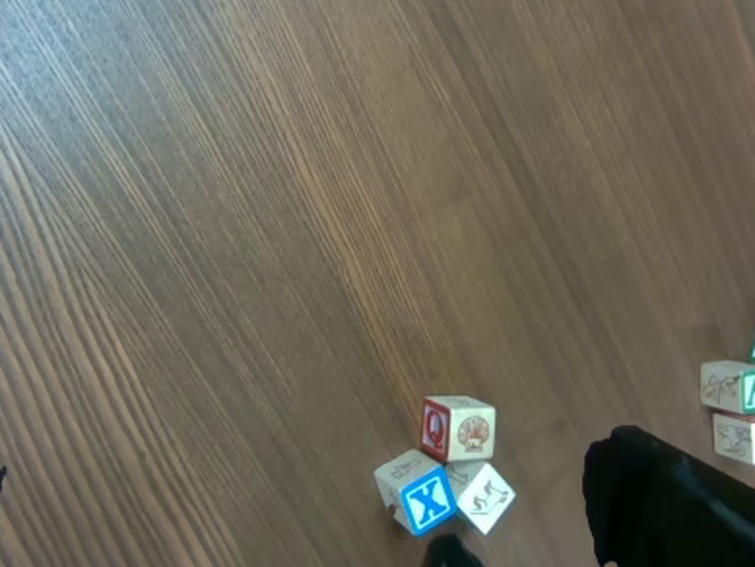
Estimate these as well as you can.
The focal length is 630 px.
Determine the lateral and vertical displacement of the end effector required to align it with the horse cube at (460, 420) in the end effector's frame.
right 0.090 m and down 0.173 m
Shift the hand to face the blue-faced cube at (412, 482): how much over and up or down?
right 0.062 m and down 0.196 m
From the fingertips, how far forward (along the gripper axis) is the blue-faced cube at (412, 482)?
0.177 m
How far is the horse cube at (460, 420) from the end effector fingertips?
0.279 m
